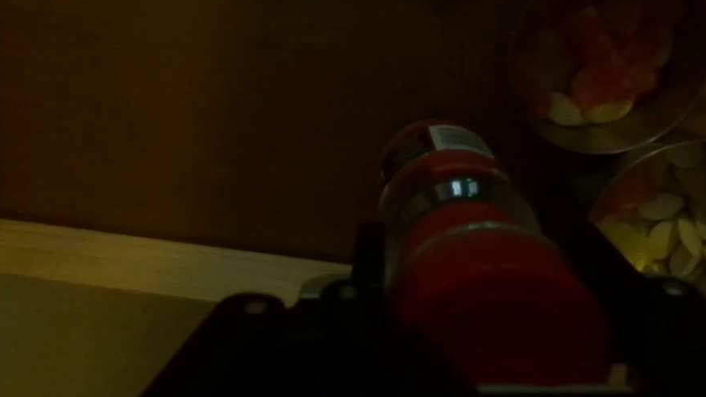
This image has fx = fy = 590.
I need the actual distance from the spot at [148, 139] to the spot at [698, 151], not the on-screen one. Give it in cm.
I'd say 23.1 cm.

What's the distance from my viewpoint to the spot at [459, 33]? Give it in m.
0.234 m from the camera.

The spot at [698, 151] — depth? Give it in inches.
9.2 in, roughly.

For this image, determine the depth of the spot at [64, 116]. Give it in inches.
It's roughly 10.3 in from the lens.

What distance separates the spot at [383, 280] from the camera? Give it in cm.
Looks like 13.0 cm.

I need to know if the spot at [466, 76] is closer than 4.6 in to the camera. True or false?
False

